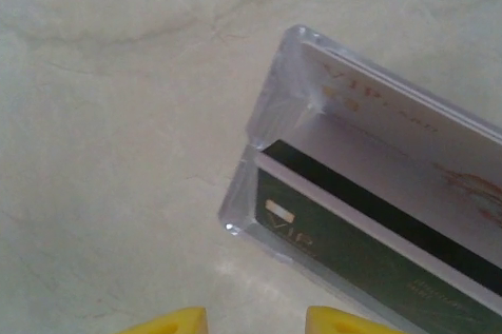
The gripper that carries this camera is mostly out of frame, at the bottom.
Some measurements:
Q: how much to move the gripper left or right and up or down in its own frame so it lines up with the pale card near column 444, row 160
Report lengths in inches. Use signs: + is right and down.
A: 2.0, -1.1
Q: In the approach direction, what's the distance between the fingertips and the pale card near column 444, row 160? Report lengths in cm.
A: 3.2
